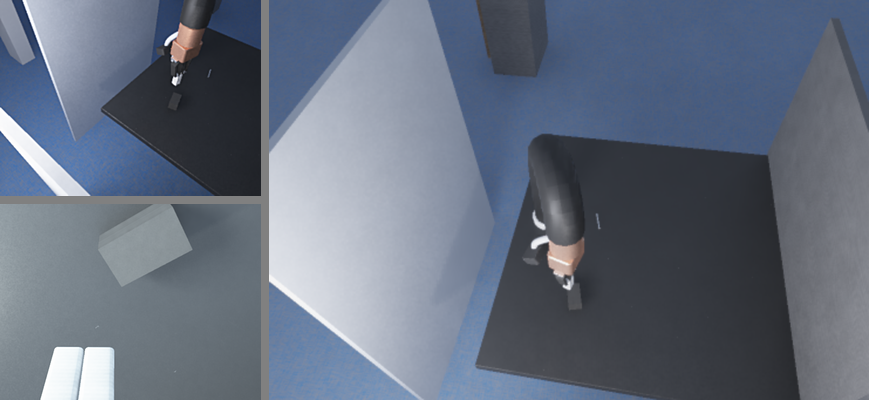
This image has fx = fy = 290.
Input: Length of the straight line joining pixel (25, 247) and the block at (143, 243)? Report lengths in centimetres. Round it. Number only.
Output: 10
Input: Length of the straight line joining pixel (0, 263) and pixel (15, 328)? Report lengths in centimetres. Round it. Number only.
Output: 7
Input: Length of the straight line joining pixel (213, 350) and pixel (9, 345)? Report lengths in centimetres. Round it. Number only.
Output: 21
